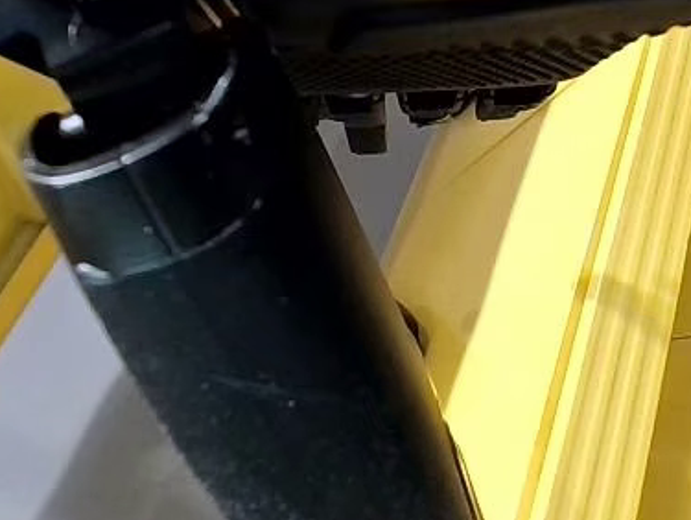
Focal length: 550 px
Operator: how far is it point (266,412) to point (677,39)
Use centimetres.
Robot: about 34.4 cm
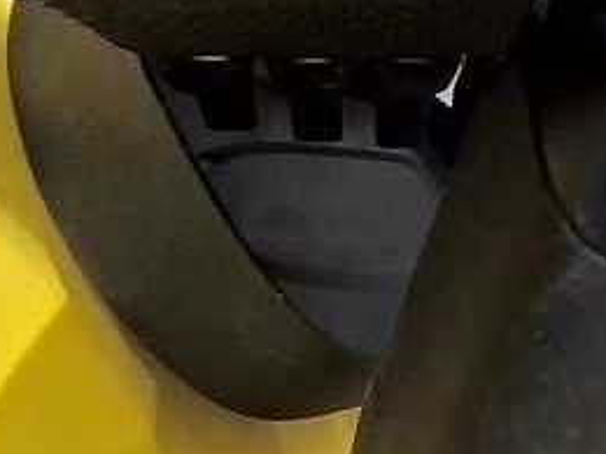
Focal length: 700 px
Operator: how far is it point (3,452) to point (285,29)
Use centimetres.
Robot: about 8.6 cm
